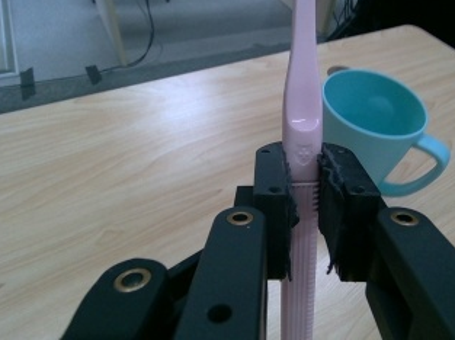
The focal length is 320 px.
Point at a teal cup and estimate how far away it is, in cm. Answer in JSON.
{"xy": [375, 118], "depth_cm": 29.8}
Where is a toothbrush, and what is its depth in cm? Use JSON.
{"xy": [305, 176], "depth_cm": 9.9}
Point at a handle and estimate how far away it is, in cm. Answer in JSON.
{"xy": [428, 144], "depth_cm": 24.4}
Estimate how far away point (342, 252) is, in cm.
8.2
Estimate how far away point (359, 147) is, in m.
0.234
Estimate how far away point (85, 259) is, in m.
0.241
